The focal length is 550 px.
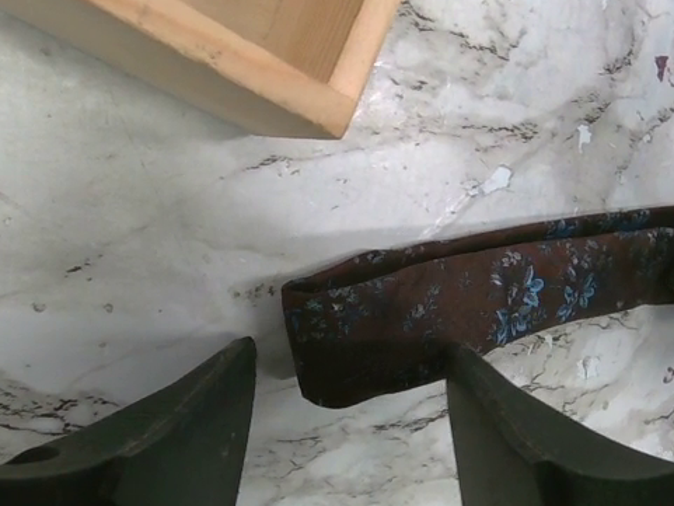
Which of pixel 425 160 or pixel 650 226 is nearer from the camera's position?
pixel 425 160

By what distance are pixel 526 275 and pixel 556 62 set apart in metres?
0.073

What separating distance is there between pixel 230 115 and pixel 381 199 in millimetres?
55

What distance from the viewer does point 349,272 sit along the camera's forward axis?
15.8 cm

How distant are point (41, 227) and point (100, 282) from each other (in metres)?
0.017

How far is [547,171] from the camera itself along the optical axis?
18.8 cm

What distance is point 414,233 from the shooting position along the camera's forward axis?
170 mm

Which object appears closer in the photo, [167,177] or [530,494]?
[530,494]

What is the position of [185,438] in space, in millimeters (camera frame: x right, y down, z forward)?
(-26, 31, 93)

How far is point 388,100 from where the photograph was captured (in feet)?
0.516

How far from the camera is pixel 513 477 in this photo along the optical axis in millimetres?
74

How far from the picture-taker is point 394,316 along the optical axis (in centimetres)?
14.5

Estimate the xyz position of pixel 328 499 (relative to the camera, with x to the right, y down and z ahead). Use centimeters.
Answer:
(-0.3, 8.1, 17.6)

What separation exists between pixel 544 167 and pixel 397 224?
61mm

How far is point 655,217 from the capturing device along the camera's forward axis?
0.698ft

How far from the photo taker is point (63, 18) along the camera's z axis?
0.095 m

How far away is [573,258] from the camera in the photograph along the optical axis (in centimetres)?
17.8

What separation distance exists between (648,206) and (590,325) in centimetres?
5.4

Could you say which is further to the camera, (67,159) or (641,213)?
(641,213)

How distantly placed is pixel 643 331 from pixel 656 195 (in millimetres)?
60

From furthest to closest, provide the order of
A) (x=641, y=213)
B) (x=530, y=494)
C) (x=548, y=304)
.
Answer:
(x=641, y=213), (x=548, y=304), (x=530, y=494)

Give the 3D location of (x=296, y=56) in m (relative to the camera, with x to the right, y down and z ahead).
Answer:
(-0.008, -0.041, 0.117)

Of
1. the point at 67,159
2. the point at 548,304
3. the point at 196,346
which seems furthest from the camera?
the point at 548,304
